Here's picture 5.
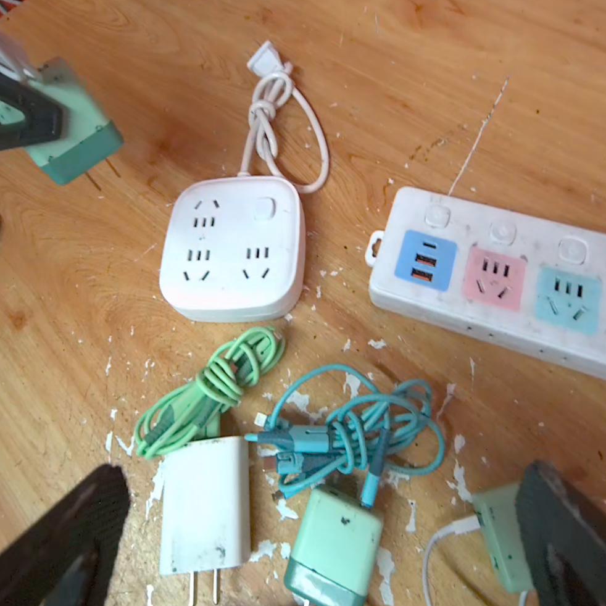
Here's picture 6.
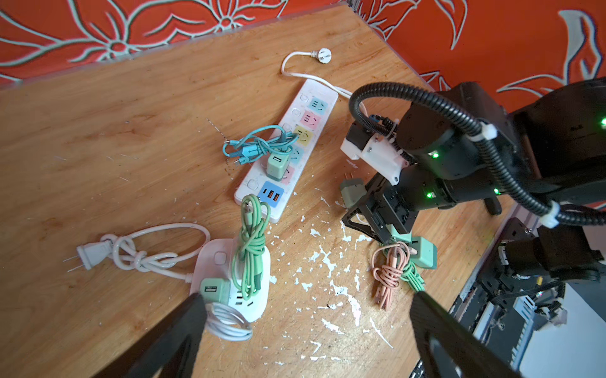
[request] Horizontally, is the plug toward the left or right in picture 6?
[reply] Left
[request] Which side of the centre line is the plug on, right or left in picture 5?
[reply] Left
